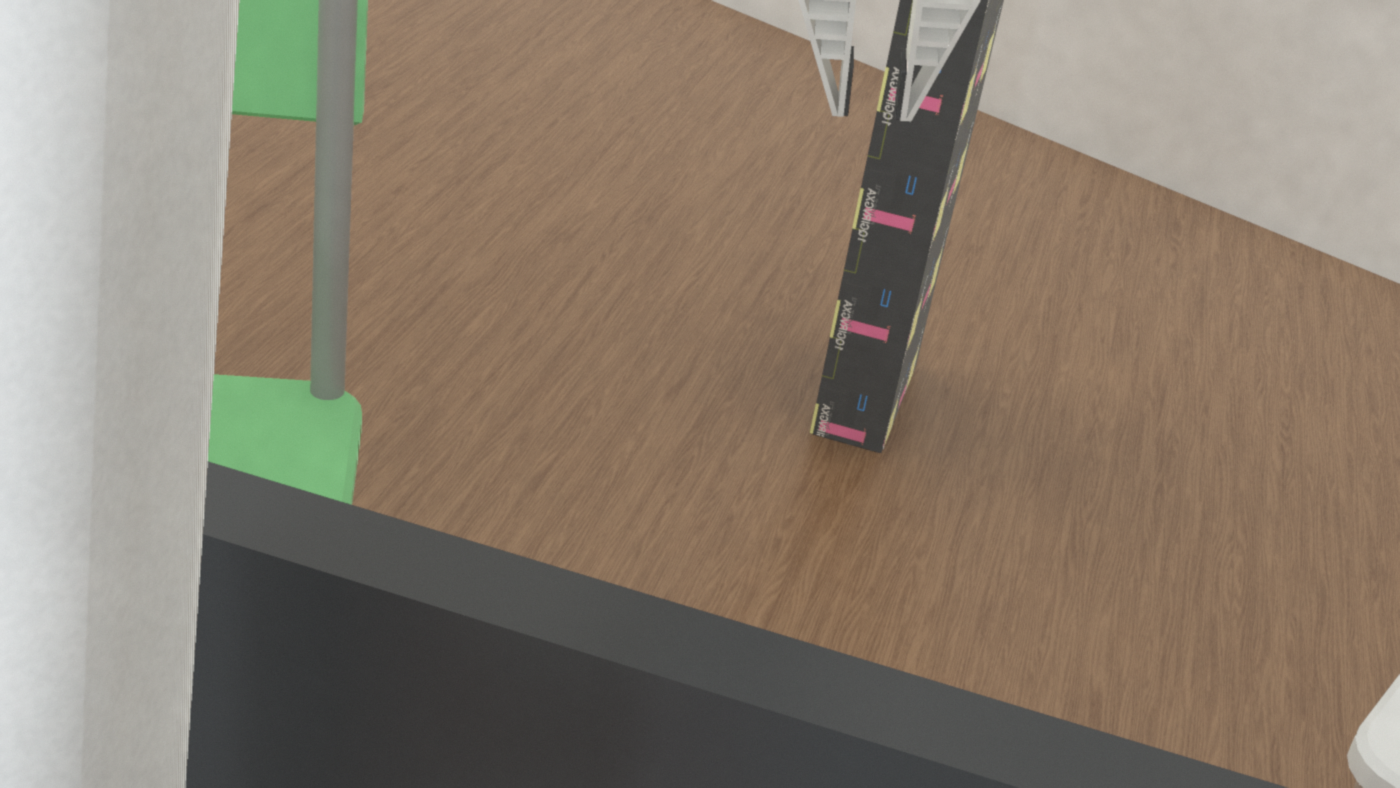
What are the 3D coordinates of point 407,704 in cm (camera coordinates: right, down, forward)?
(-5.3, 5.7, 31.0)

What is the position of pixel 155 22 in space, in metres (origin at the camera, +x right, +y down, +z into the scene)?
(-0.037, -0.025, 0.115)

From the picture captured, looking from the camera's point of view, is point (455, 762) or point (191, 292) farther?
point (455, 762)

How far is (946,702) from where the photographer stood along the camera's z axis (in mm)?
294

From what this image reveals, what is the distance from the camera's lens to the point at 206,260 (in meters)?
0.132

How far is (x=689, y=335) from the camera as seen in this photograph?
98.23 inches

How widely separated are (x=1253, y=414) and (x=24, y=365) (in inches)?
100.96

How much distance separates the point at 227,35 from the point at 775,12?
3.624m

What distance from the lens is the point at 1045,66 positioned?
3293mm

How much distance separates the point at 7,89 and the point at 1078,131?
3.317 meters

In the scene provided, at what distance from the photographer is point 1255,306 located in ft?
9.312

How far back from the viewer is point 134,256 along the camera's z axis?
12.1 centimetres

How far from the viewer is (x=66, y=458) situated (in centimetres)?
12.2

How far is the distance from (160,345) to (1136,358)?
8.524 feet

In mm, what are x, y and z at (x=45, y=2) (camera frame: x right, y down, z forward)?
(-41, -24, 106)

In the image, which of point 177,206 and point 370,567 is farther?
point 370,567

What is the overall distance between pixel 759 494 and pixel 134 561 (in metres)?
2.049

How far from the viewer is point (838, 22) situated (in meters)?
0.477

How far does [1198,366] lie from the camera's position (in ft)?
8.636

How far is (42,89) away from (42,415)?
0.024 metres
